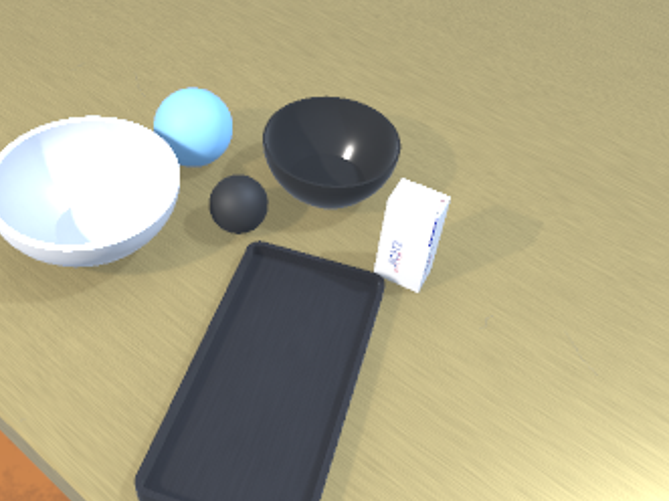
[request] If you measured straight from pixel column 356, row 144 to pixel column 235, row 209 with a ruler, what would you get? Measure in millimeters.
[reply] 122
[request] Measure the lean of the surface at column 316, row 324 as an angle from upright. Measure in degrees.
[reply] 90
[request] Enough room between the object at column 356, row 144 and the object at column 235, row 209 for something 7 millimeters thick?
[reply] yep
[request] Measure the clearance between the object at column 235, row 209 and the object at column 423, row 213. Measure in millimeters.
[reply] 79
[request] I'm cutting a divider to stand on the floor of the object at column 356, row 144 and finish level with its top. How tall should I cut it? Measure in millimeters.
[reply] 38
